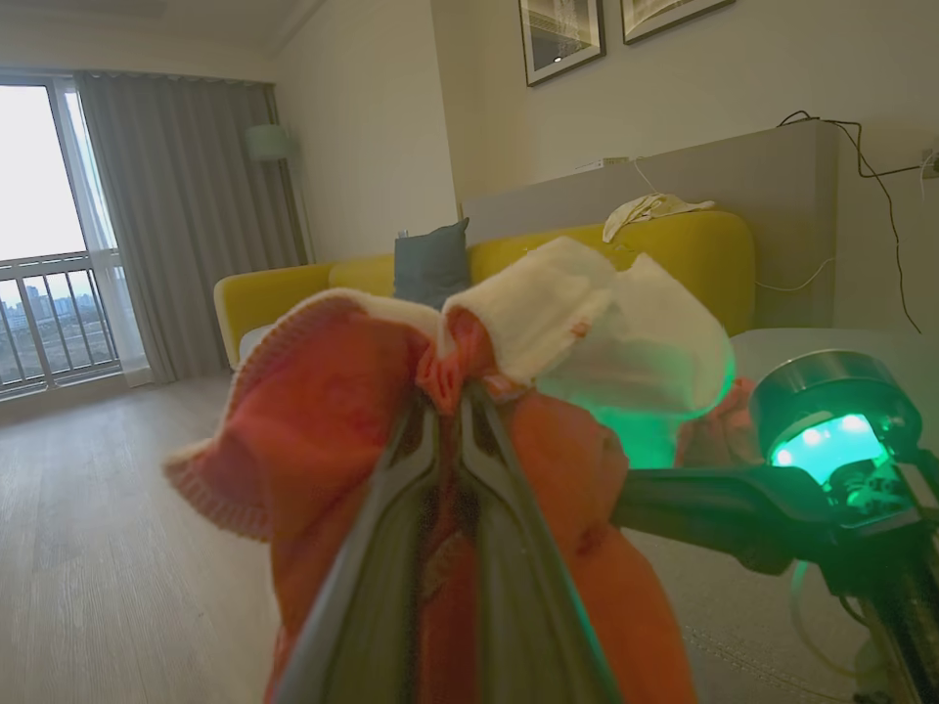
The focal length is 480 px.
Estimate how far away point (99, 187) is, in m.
2.969
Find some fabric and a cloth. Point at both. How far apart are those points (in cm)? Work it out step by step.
Fabric: at (201, 211), depth ≈ 332.6 cm
Cloth: at (653, 206), depth ≈ 144.9 cm
Offset across the image ≈ 243.5 cm
Depth offset = 332.6 - 144.9 = 187.7 cm
Straight-line distance = sqrt(offset across the image^2 + depth offset^2) = sqrt(243.5^2 + 187.7^2) = 307.4 cm
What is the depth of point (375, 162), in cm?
288.5
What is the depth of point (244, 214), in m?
3.518
